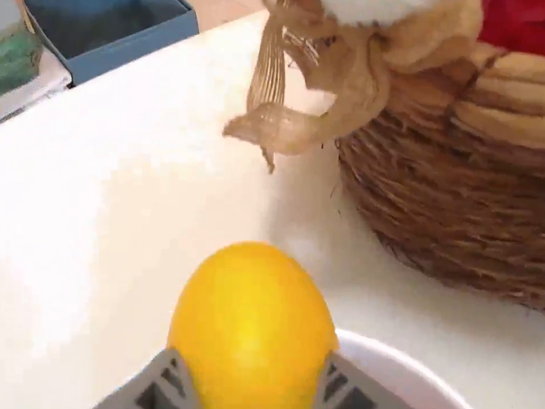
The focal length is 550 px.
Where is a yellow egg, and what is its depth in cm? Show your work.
Pixel: (252, 332)
Edge pixels: (192, 379), (335, 335)
Apparent size = sqrt((335 - 192)^2 + (379 - 335)^2) = 150 px
Physical size: about 3.4 cm
Depth = focal length * physical size / apparent size = 550 * 3.4 / 150 = 12.5 cm
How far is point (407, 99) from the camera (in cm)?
16.3
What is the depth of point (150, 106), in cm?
33.4
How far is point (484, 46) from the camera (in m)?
0.147
